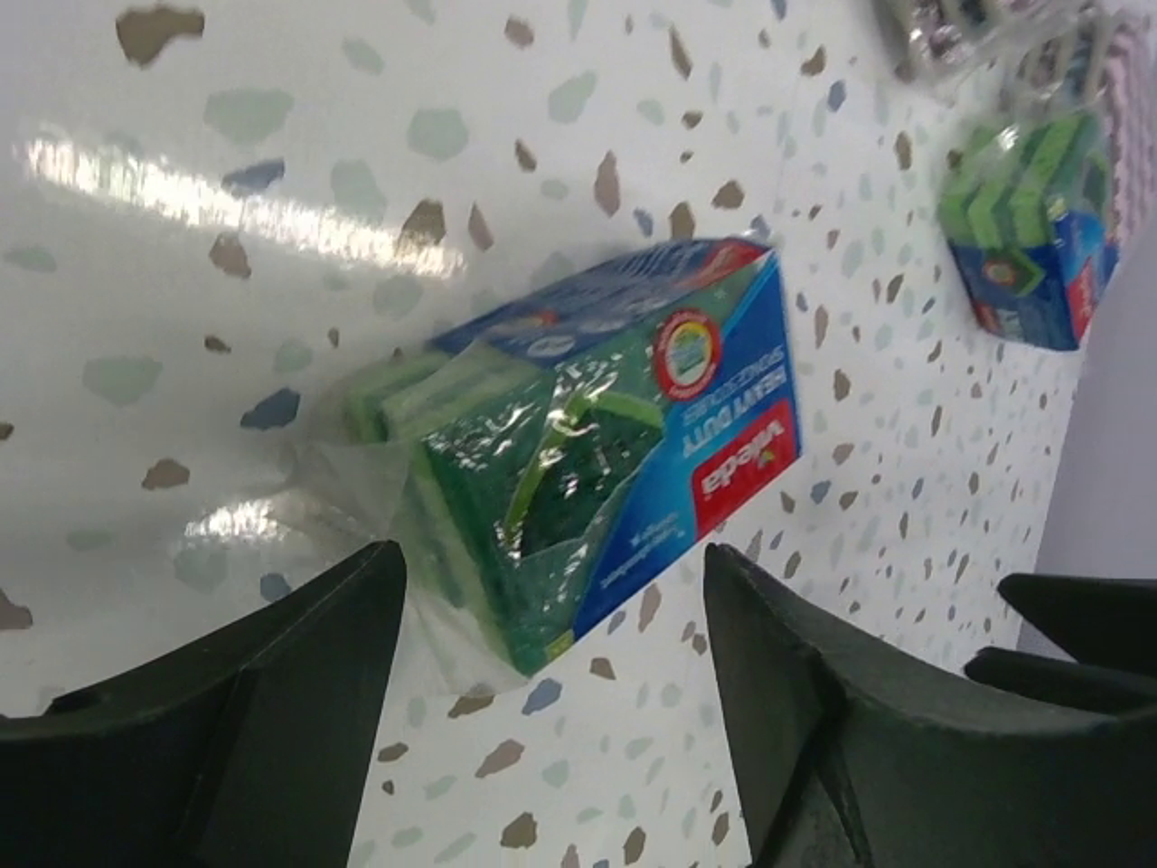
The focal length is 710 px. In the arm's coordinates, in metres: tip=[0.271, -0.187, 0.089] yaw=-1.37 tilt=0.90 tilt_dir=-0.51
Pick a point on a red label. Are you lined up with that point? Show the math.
Red label: at (761, 452)
Spot straight below the gripper: (500, 532)
Offset right in the image ~ 0.093 m
Offset up in the image ~ 0.007 m
Image right, in the arm's axes = (cos(yaw), sin(yaw)) = (cos(-1.37), sin(-1.37)) = (0.199, -0.980)
Image up, in the arm's axes = (-sin(yaw), cos(yaw)) = (0.980, 0.199)
Move = offset right * image right + offset up * image up = 0.093 * (0.199, -0.980) + 0.007 * (0.980, 0.199) = (0.025, -0.090) m
Goal = tip + move = (0.271, -0.187) + (0.025, -0.090) = (0.296, -0.277) m
Distance to move = sqrt(0.025**2 + (-0.090)**2) = 0.093 m
Lined up (within 0.02 m)? 0.093 >= 0.02, so no
